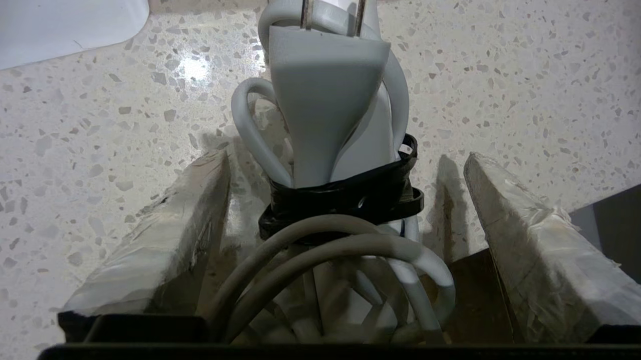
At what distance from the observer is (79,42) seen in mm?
123

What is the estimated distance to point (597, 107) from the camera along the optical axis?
17.2 centimetres

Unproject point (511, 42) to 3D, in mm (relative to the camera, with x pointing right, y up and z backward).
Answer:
(95, 68, -161)

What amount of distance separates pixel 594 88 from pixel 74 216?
255 millimetres

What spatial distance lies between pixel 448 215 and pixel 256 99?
0.104 m

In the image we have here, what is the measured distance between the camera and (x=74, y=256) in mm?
122

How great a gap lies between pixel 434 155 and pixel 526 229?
0.070m

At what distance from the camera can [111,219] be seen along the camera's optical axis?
12.5 cm

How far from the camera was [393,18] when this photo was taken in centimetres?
14.8

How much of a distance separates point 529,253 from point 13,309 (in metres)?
0.177

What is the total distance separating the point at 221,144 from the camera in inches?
5.26

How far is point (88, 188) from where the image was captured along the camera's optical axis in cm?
12.3

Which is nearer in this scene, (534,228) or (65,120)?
(534,228)

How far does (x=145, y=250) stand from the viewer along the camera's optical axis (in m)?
0.076

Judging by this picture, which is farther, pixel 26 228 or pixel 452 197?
pixel 452 197

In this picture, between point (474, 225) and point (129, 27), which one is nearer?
point (129, 27)

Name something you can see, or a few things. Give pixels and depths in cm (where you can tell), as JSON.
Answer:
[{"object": "black strap", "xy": [360, 200]}, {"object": "speckled table", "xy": [526, 75], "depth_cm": 16.3}, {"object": "grey plug", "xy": [325, 99]}]

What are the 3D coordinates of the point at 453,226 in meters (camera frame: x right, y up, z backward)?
(0.062, -0.023, -0.154)
